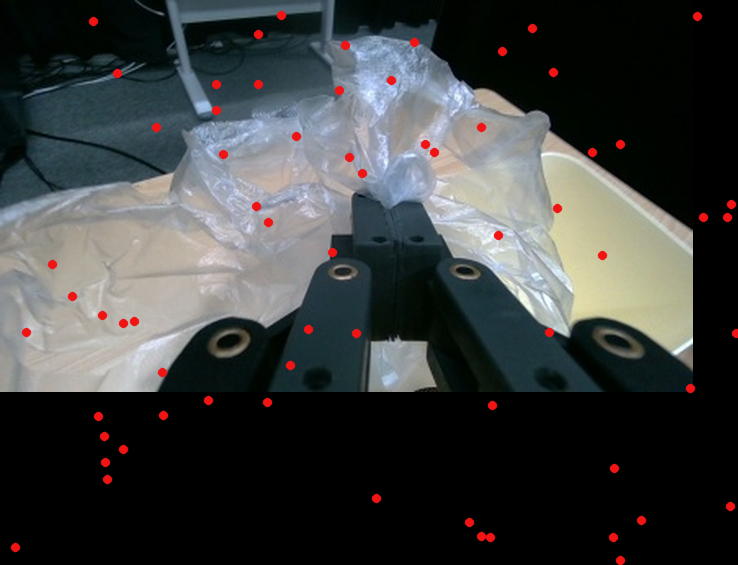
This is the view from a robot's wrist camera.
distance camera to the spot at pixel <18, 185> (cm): 116.6
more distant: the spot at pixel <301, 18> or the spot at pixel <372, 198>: spot at pixel <301, 18>
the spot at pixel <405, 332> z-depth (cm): 8.4
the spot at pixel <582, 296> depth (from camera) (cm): 32.6
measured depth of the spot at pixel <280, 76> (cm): 181.4
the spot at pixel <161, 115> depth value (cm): 148.8
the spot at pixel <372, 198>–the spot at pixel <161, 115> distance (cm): 162.4
